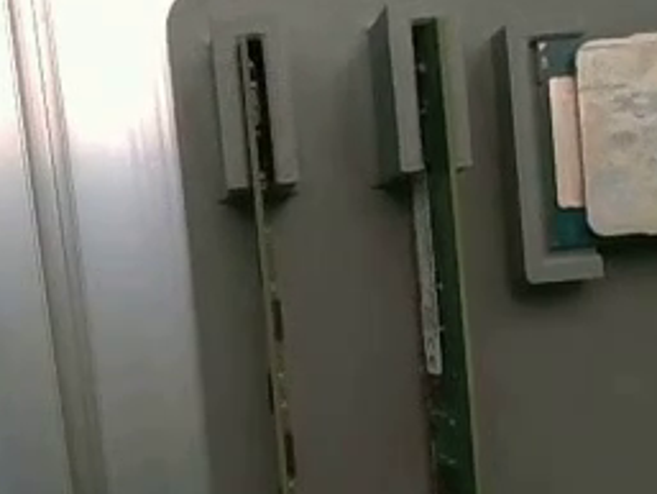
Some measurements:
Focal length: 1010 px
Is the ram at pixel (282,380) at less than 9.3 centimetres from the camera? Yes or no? no
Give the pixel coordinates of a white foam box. no white foam box in view
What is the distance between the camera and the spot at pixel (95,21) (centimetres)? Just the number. 24.0
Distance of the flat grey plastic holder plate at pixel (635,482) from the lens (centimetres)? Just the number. 24.2
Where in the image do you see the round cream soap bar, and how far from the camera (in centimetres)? no round cream soap bar in this image
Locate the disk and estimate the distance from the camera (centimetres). no disk in this image
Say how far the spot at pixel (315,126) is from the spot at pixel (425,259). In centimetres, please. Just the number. 4.0
